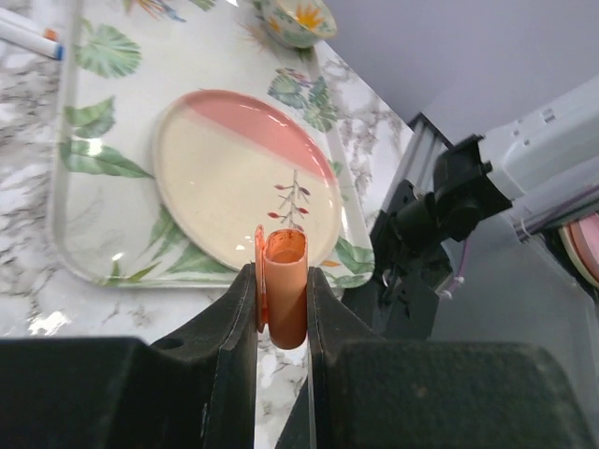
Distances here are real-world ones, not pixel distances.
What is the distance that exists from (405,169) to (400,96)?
185mm

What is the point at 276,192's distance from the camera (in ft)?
1.237

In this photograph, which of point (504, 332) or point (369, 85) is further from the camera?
point (369, 85)

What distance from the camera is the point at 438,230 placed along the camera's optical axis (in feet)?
1.393

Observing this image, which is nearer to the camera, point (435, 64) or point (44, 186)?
point (44, 186)

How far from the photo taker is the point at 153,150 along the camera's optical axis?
31.0 cm

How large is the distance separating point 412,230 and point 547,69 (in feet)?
1.209

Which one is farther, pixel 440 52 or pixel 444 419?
pixel 440 52

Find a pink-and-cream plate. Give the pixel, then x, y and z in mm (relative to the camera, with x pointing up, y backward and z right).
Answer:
(234,179), at (48, -353, -65)

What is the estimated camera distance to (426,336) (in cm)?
42.7

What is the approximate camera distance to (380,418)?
29mm

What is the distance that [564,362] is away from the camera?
585 millimetres

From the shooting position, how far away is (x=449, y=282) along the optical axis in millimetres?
500

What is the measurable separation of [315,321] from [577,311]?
822 mm

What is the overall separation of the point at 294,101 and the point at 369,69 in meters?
0.265

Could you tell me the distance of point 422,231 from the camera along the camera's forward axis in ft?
1.441

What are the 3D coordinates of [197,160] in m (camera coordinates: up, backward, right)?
(0.063, -0.336, -0.096)

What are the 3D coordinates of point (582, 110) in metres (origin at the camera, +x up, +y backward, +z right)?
(0.099, -0.304, 0.235)

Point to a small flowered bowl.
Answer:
(299,17)
